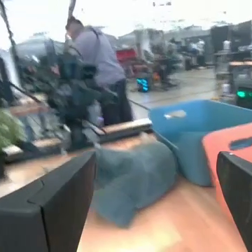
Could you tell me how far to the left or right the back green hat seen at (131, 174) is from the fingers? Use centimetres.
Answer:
Left: 2.1 centimetres
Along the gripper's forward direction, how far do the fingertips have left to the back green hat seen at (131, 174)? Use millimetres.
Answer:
258 millimetres
